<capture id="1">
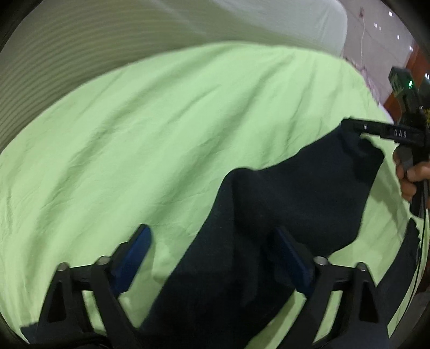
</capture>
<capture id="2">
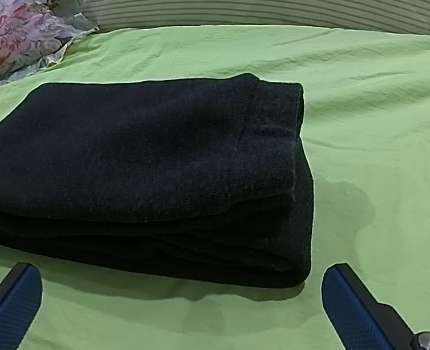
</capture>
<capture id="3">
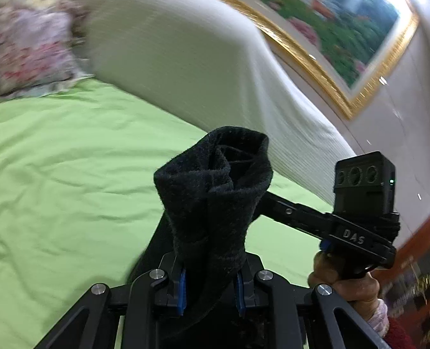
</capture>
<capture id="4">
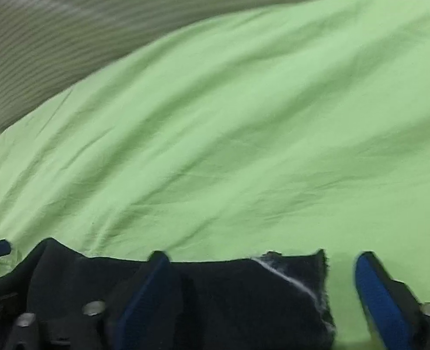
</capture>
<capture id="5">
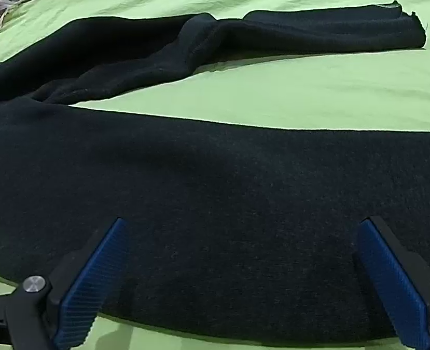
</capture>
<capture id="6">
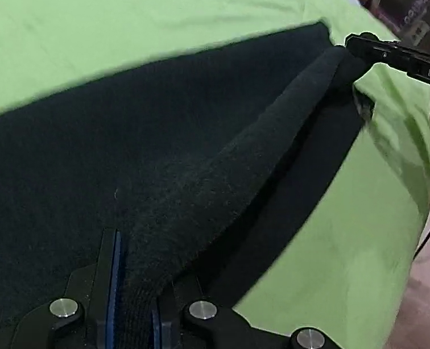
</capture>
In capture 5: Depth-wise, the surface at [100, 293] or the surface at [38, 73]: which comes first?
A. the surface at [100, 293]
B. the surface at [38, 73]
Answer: A. the surface at [100, 293]
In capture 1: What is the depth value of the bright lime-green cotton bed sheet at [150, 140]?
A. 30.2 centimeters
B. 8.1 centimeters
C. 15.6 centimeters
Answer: C. 15.6 centimeters
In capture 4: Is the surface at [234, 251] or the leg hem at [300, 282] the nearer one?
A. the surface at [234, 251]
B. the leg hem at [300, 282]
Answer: B. the leg hem at [300, 282]
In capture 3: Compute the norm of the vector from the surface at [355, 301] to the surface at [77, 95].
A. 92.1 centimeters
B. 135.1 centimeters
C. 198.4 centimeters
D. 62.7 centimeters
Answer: D. 62.7 centimeters
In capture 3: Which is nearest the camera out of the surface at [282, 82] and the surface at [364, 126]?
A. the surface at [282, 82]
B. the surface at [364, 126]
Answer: A. the surface at [282, 82]
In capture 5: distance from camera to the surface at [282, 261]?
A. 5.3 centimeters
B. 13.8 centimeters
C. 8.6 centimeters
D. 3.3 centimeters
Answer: B. 13.8 centimeters
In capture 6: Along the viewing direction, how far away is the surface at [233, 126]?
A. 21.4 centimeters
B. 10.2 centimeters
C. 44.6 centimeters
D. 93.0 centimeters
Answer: A. 21.4 centimeters
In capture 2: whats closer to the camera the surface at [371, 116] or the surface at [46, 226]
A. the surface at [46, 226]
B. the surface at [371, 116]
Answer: A. the surface at [46, 226]
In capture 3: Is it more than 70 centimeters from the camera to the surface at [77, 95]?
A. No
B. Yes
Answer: A. No
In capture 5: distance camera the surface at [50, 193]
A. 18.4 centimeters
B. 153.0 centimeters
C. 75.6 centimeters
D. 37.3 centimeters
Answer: A. 18.4 centimeters
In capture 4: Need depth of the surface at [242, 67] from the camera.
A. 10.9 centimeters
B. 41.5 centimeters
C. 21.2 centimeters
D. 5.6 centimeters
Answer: C. 21.2 centimeters
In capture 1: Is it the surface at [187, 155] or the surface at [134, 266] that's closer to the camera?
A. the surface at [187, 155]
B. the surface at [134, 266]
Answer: B. the surface at [134, 266]
